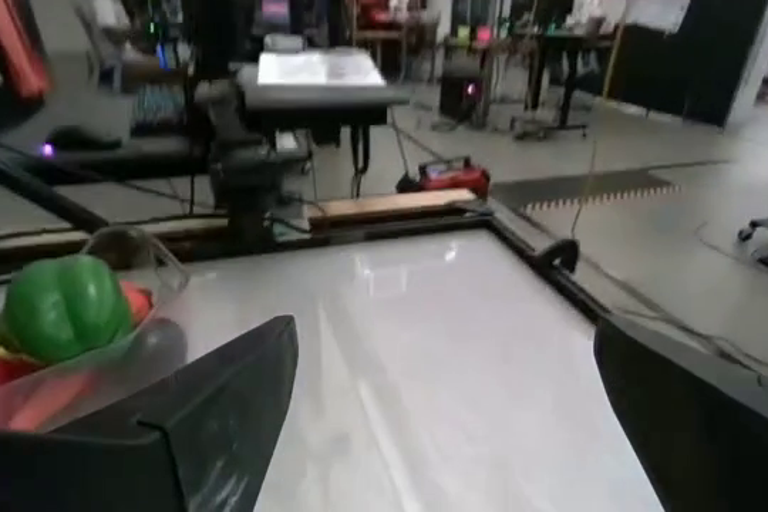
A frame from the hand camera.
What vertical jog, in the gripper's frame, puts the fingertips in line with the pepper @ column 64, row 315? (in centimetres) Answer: 9.3 down
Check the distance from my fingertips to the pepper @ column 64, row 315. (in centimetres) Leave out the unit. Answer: 32.9
